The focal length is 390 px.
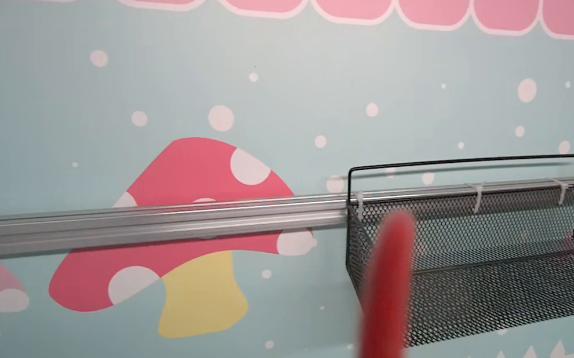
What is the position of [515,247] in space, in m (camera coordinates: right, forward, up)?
(0.330, 0.504, -0.092)

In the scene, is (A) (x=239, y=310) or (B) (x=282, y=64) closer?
(B) (x=282, y=64)

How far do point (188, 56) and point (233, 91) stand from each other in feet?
0.183

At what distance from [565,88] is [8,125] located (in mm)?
675

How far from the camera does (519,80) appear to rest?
1.614 feet

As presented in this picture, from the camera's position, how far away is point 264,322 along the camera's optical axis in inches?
20.79

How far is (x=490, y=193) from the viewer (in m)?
0.476

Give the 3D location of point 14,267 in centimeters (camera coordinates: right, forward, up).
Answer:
(-28.4, 48.5, -9.1)

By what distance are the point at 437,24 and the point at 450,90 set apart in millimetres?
80

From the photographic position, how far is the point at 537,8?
1.554 feet

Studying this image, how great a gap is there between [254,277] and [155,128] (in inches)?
7.95

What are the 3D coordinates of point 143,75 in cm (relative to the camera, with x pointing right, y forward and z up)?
(-14.5, 45.6, 10.1)

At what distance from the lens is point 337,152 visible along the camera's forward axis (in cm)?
49.3

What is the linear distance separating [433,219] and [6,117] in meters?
0.474

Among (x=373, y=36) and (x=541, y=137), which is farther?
(x=541, y=137)

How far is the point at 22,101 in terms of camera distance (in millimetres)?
452

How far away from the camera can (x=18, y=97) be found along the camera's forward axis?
17.76 inches

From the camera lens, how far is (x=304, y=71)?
0.470 m

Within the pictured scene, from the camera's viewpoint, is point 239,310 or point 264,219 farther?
point 239,310

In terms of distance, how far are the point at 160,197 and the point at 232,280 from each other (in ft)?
0.418

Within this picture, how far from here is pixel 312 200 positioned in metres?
0.471
